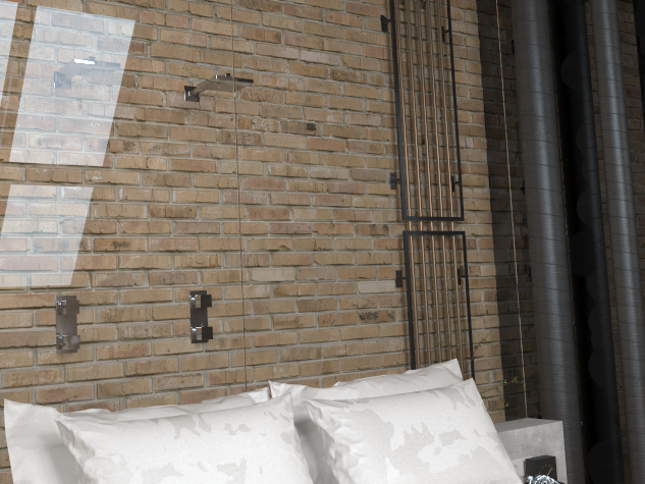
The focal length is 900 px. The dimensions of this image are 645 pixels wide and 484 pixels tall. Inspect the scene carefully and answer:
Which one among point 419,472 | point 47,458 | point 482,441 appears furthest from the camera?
point 482,441

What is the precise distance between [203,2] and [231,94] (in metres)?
0.35

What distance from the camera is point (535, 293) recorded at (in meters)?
4.83

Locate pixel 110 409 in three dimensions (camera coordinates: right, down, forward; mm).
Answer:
(-684, 540, 3003)

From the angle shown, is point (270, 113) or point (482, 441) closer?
point (482, 441)

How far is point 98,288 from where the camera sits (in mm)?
3013

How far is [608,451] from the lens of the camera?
15.6 ft

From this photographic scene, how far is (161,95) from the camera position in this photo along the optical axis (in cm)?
319

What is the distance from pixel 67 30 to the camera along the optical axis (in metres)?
3.03

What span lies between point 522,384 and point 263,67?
1.82 m

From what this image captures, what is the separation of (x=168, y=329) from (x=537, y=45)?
110 inches

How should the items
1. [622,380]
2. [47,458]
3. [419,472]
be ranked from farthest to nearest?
[622,380] → [419,472] → [47,458]

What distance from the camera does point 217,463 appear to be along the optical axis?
2540mm

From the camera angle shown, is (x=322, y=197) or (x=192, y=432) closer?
(x=192, y=432)

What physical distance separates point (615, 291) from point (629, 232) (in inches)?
11.8

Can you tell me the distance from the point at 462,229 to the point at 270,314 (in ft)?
3.38

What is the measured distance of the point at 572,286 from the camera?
495 cm

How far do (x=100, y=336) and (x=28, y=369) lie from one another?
9.6 inches

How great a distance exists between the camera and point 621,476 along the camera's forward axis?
4.69 meters

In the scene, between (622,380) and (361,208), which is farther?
(622,380)

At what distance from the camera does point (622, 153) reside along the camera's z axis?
4.41 m

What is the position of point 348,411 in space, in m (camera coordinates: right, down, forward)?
(0.09, 0.54, 2.91)

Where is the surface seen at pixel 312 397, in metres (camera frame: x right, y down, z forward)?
(-0.03, 0.53, 3.09)
